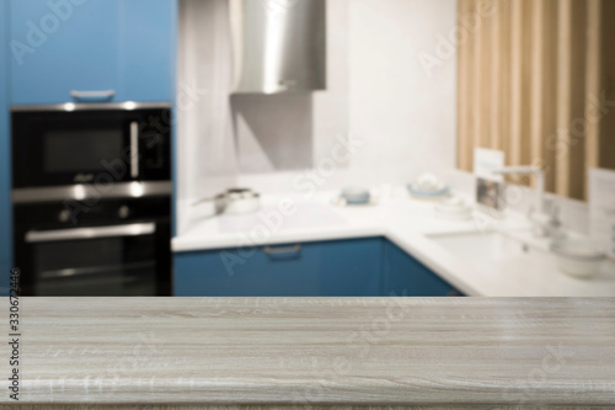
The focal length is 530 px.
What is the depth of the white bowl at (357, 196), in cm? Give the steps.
Edge pixels: (341, 195), (369, 195)
Real size ≈ 12.3 cm
Apparent size = 369 - 341 = 28 px
Distance = focal length × real size / apparent size = 530 × 12.3 / 28 = 232.8 cm
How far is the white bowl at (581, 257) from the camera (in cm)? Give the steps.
Edge pixels: (555, 257), (606, 257)
Real size ≈ 12.5 cm
Apparent size = 606 - 555 = 51 px
Distance = focal length × real size / apparent size = 530 × 12.5 / 51 = 129.9 cm
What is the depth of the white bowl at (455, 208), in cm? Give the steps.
Edge pixels: (434, 206), (472, 210)
Real size ≈ 13.8 cm
Apparent size = √((472 - 434)² + (210 - 206)²) = 38 px
Distance = focal length × real size / apparent size = 530 × 13.8 / 38 = 192.5 cm
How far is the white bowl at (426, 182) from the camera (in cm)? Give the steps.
Edge pixels: (411, 185), (446, 185)
Real size ≈ 15.5 cm
Apparent size = 446 - 411 = 35 px
Distance = focal length × real size / apparent size = 530 × 15.5 / 35 = 234.7 cm
